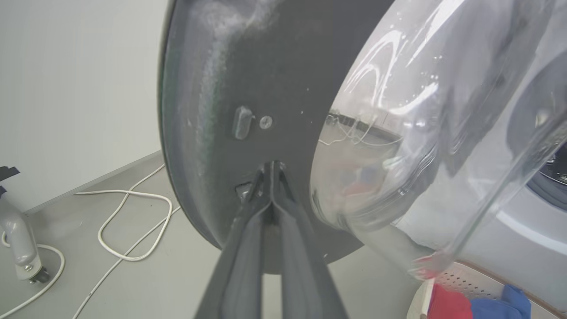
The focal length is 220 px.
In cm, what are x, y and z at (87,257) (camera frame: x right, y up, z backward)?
(-52.1, -28.0, -56.2)

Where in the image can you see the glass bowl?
[443,133]

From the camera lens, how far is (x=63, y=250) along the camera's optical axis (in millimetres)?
570

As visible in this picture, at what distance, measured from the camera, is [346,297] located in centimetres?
52.2

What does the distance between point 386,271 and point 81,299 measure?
2.479 ft

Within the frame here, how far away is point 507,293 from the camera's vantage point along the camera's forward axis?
40.3 cm

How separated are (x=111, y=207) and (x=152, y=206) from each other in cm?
12.6

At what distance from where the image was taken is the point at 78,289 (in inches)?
19.56

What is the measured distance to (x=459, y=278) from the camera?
451mm

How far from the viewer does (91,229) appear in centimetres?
62.7

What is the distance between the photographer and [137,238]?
2.035ft

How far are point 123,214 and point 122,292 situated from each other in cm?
25.5

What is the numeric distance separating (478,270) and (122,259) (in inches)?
33.34

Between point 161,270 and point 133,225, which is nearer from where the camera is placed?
point 161,270

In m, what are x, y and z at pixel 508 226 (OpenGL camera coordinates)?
(0.457, -0.147, -0.413)

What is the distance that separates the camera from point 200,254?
59.8 centimetres

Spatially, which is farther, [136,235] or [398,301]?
[136,235]
